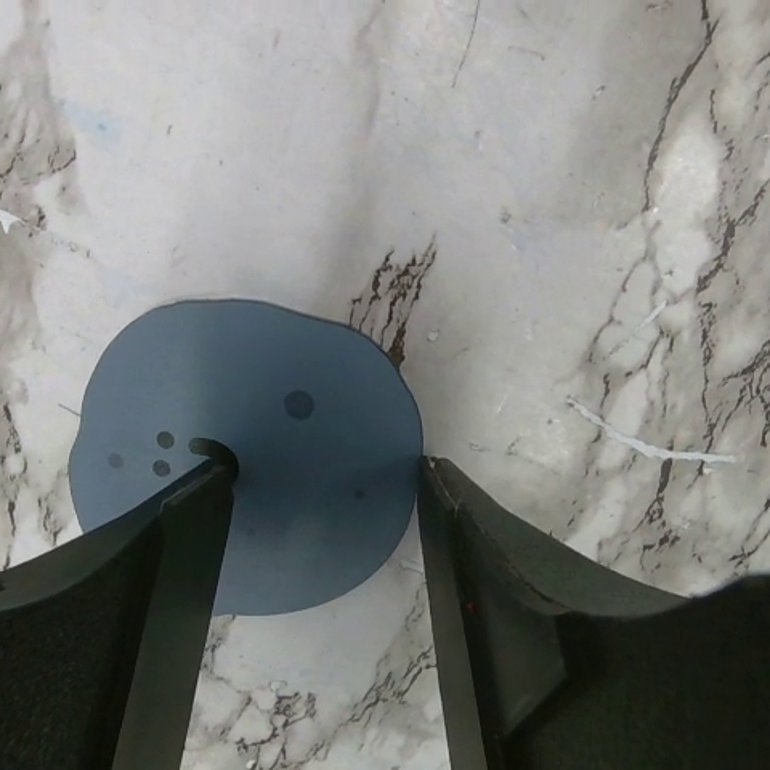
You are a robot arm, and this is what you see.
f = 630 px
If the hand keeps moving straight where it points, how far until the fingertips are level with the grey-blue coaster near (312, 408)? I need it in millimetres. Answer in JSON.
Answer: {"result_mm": 10}
